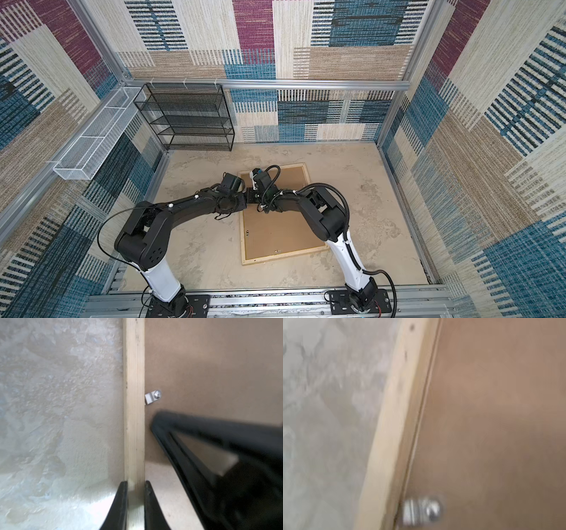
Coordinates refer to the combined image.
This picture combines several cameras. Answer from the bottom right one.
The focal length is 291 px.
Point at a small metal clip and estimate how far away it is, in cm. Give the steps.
Position in the image: (421, 511)
Edge pixels: (400, 513), (442, 510)
Size in pixels = √((442 - 400)² + (513 - 510)²) = 42 px
Physical size ≈ 1.7 cm
Depth = focal length × physical size / size in pixels = 291 × 1.7 / 42 = 11.8 cm
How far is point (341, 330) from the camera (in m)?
0.177
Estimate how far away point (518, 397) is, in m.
0.097
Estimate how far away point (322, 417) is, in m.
0.171
